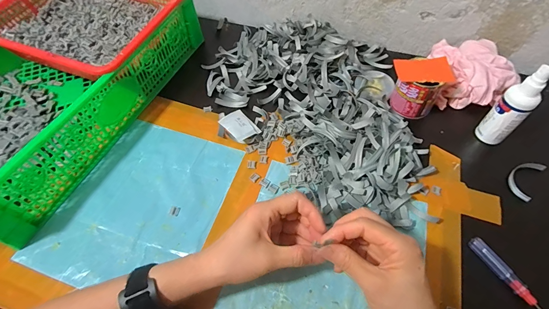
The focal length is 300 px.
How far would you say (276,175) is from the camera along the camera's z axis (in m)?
0.43

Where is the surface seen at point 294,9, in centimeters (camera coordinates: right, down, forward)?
(3.9, -28.2, 59.1)

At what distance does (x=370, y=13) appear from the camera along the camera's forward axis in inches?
21.78

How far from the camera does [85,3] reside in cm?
57.3

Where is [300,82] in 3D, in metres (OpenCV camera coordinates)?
(0.044, -0.122, 0.511)

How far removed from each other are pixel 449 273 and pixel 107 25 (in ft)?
2.18

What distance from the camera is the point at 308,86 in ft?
1.66

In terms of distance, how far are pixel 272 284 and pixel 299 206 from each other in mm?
111

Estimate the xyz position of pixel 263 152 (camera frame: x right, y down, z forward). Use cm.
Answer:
(-1.7, -0.3, 46.0)

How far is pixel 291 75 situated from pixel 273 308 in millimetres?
364

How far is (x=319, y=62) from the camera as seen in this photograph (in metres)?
0.53

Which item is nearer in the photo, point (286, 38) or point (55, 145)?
point (55, 145)

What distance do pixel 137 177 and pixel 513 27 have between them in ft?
2.09

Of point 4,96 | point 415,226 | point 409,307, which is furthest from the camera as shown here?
point 4,96

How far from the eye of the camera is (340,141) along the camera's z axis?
0.44 metres

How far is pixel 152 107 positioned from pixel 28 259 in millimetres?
276

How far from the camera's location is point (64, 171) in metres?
0.42

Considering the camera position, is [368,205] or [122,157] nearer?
[368,205]

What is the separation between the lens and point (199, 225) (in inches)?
15.59

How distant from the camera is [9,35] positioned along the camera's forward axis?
51.2 centimetres

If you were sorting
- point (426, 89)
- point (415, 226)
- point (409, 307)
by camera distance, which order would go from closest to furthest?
point (409, 307)
point (415, 226)
point (426, 89)

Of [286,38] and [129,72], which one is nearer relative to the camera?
[129,72]
